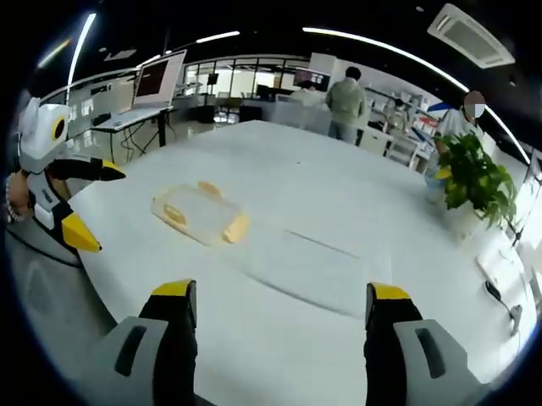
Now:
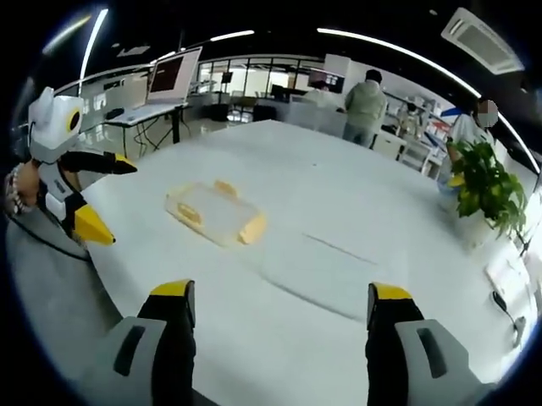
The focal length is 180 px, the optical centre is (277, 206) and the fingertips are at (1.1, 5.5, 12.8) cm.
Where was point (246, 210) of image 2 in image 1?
[230, 209]
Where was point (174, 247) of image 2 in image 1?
[160, 249]
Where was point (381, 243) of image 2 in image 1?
[366, 238]
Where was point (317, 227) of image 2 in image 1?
[301, 224]
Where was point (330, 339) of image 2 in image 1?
[319, 334]
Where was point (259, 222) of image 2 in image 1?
[243, 221]
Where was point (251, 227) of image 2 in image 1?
[236, 226]
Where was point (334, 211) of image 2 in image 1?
[318, 208]
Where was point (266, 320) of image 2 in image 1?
[254, 318]
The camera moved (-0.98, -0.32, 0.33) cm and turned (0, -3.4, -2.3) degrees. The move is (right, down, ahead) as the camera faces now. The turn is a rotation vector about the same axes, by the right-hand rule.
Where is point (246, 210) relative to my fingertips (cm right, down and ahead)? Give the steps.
In image 1: (230, 209)
Lens distortion: small
Corrected for the turn = (230, 209) rotated by (0, 3.4, 2.3) degrees = (241, 207)
Disparity in x = 241 − 246 = -5 px, too small to triangulate
Depth ≈ 32.6 cm
Right of the camera = (x − centre x) × depth / focal length = (246 − 277) × 32.6 / 180 = -5.6 cm
Down from the camera = (y − centre y) × depth / focal length = (210 − 206) × 32.6 / 180 = 0.7 cm
From the fingertips = (right, down, depth) − fingertips = (-5.6, 0.7, 32.6) − (1.1, 5.5, 12.8) = (-6.7, -4.8, 19.8) cm
Is that point where the fingertips would close? no
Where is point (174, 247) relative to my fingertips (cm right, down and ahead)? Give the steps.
In image 1: (160, 249)
Lens distortion: too large to triangulate
Depth ≈ 23.1 cm
Right of the camera ≈ -15.3 cm
Down from the camera ≈ 6.1 cm
From the fingertips = (right, down, depth) − fingertips = (-15.3, 6.1, 23.1) − (1.1, 5.5, 12.8) = (-16.4, 0.6, 10.3) cm
Is that point where the fingertips would close? no
